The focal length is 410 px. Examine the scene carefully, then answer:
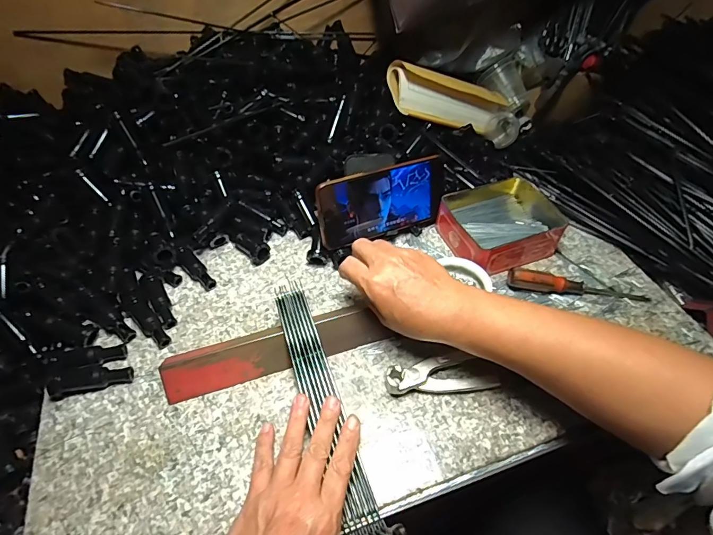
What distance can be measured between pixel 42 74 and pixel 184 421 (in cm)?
50.7

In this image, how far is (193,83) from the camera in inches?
20.86

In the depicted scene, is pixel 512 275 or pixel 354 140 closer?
pixel 512 275

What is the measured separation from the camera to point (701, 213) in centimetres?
48.8

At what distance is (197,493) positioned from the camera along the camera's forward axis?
1.066ft

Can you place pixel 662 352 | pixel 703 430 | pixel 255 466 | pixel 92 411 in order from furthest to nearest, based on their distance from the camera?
1. pixel 92 411
2. pixel 255 466
3. pixel 662 352
4. pixel 703 430

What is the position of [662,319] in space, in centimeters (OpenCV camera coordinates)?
(32.8, 5.6, 43.9)

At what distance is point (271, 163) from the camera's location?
1.652ft

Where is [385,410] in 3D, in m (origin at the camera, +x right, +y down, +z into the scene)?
(0.027, 0.129, 0.372)

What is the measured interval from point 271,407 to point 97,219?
301mm

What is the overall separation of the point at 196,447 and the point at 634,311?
1.508ft

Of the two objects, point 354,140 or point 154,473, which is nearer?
point 154,473

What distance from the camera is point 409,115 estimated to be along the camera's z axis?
0.564 metres

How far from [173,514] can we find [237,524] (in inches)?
2.45

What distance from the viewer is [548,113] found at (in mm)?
677

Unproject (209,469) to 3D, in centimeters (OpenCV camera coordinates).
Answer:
(-12.1, 16.6, 33.7)

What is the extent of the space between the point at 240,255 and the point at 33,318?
0.686 ft

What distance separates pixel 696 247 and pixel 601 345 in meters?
0.284

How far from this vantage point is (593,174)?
54.3cm

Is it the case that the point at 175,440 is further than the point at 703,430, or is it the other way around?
the point at 175,440

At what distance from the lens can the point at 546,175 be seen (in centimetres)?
58.3

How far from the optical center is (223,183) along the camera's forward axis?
0.521 meters

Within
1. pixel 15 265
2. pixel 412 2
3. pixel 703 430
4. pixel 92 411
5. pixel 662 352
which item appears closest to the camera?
pixel 703 430
